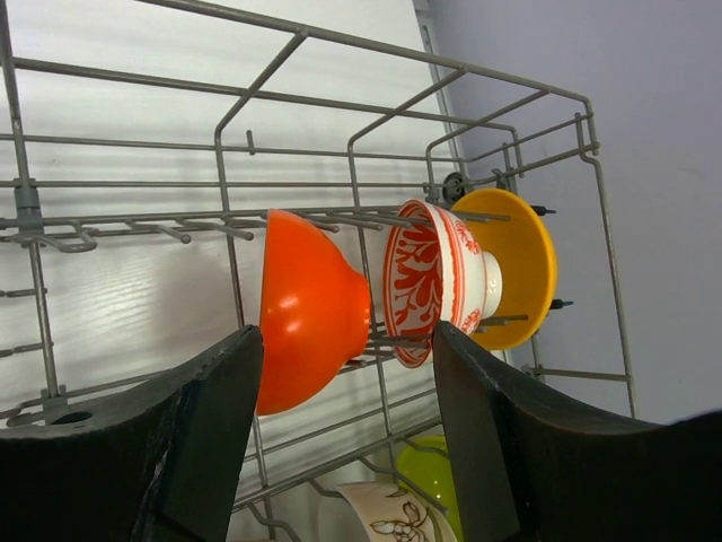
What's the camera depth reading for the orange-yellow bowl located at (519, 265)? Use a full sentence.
From where the picture was taken, the orange-yellow bowl located at (519, 265) is about 0.322 metres away.
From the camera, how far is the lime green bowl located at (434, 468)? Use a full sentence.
The estimated depth of the lime green bowl located at (434, 468) from the camera is 0.344 metres.
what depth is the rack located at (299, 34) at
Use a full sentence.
The distance from the camera to the rack located at (299, 34) is 0.197 metres.
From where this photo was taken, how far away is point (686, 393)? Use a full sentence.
Seen from the camera, point (686, 393) lies at a depth of 0.412 metres.
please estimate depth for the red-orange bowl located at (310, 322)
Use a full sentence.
From the viewpoint of this photo, the red-orange bowl located at (310, 322) is 0.210 metres away.
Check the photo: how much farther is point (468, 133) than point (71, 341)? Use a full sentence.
Relative to the camera, point (468, 133) is deeper than point (71, 341) by 0.212 metres.
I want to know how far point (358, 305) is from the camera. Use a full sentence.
The z-distance from the camera to point (358, 305) is 0.234 metres.
